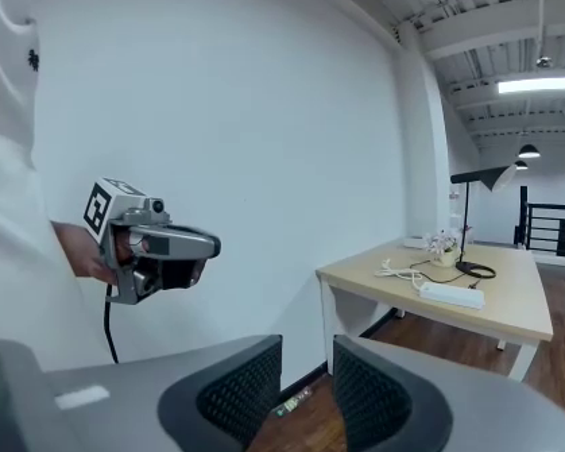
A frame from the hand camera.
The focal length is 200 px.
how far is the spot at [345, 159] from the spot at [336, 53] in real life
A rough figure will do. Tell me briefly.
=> 747mm or so.
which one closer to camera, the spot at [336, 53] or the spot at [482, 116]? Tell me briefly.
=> Looks like the spot at [336, 53].
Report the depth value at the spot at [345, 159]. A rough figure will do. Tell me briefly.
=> 1160mm, roughly.
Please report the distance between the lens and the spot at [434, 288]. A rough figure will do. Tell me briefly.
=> It's 585mm away.
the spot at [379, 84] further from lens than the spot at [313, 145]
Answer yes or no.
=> Yes.
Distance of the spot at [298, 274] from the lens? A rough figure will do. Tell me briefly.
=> About 1000mm.
